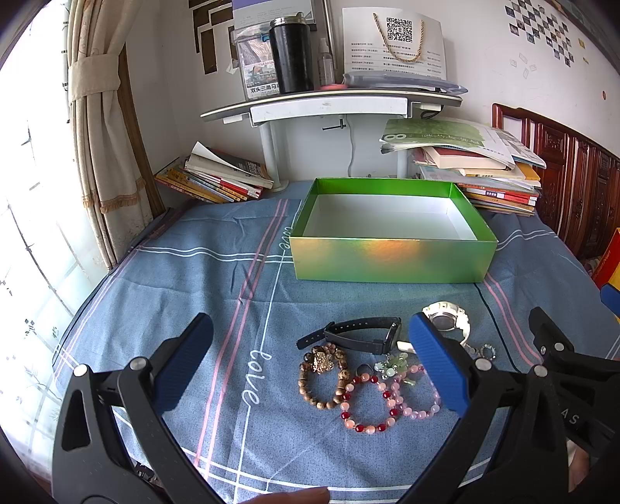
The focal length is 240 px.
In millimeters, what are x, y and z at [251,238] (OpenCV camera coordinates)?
(-107, -15, 432)

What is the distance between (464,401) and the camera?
0.051 m

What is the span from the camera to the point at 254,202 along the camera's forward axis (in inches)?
20.90

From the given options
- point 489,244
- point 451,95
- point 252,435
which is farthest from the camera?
point 451,95

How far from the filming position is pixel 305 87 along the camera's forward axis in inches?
14.04

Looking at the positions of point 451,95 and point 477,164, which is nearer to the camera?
point 451,95

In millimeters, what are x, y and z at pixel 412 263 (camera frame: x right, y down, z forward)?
(128, 21, 277)

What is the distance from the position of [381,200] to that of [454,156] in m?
0.169

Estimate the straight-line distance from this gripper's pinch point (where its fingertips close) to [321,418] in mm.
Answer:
132

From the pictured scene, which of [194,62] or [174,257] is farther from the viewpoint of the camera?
[194,62]

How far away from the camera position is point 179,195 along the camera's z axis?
61.3cm

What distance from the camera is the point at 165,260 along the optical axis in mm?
408

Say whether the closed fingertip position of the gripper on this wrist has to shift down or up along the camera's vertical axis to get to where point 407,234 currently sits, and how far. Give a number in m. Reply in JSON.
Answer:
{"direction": "up", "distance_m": 0.054}

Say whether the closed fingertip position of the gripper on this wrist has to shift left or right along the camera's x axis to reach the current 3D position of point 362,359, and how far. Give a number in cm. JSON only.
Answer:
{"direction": "right", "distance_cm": 5.5}

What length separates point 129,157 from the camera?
405 mm

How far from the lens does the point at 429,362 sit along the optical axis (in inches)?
3.22

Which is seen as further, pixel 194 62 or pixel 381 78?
pixel 194 62

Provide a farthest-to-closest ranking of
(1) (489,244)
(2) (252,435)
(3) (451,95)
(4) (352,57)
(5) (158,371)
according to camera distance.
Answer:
(4) (352,57) → (3) (451,95) → (1) (489,244) → (2) (252,435) → (5) (158,371)

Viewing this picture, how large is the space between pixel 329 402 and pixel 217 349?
0.143 metres

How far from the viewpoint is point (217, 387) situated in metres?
0.206

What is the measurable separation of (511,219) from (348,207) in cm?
36.3

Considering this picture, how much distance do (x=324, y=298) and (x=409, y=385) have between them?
15.2cm

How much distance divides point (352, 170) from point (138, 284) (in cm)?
60.6

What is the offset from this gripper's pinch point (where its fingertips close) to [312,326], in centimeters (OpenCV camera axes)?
(0.4, 5.9, 13.7)

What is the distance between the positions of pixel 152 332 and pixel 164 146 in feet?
1.769

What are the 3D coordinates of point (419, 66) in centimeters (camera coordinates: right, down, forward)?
(23.8, -39.0, 36.8)

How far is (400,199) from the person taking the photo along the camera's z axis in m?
0.431
